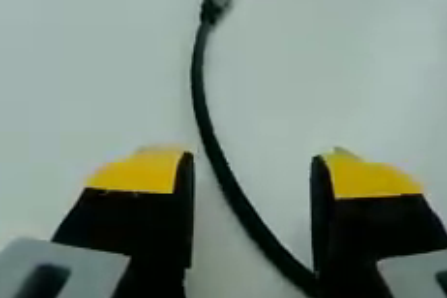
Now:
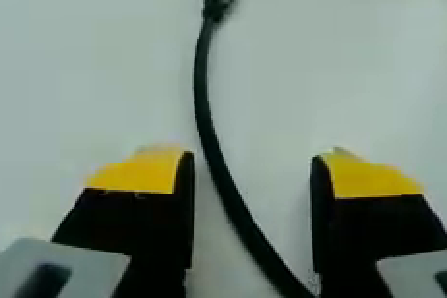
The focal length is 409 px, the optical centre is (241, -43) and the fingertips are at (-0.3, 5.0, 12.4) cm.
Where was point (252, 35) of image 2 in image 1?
[248, 40]
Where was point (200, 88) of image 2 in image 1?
[198, 89]
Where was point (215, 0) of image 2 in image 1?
[211, 5]
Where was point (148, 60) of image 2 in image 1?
[150, 60]
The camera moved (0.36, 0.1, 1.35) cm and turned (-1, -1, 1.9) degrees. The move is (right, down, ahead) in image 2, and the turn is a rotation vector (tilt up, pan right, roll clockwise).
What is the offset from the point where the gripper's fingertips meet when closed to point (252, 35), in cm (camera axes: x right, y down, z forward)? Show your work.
Same point in image 1: (248, 40)
Lens distortion: small
With the camera's turn undone = (248, 40) rotated by (1, 1, -1.9) degrees = (258, 32)
Parallax in x = 258 - 252 = 6 px, too small to triangulate
Estimated depth ≈ 20.3 cm
Right of the camera = (x - centre x) · depth / focal length = (252 - 241) · 20.3 / 409 = 0.5 cm
Down from the camera = (y - centre y) · depth / focal length = (35 - (-43)) · 20.3 / 409 = 3.9 cm
Offset = (right, down, depth) - fingertips = (0.5, 3.9, 20.3) - (-0.3, 5.0, 12.4) = (0.8, -1.1, 7.9) cm
Would the fingertips close on that exact spot? no
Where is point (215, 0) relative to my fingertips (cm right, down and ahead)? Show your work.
Same point in image 1: (211, 5)
Lens distortion: small
With the camera's turn undone = (211, 5) rotated by (1, 1, -1.9) degrees = (220, -1)
Parallax in x = 220 - 215 = 5 px, too small to triangulate
Estimated depth ≈ 21.6 cm
Right of the camera = (x - centre x) · depth / focal length = (215 - 241) · 21.6 / 409 = -1.4 cm
Down from the camera = (y - centre y) · depth / focal length = (0 - (-43)) · 21.6 / 409 = 2.3 cm
Offset = (right, down, depth) - fingertips = (-1.4, 2.3, 21.6) - (-0.3, 5.0, 12.4) = (-1.1, -2.7, 9.2) cm
Would the fingertips close on that exact spot? no
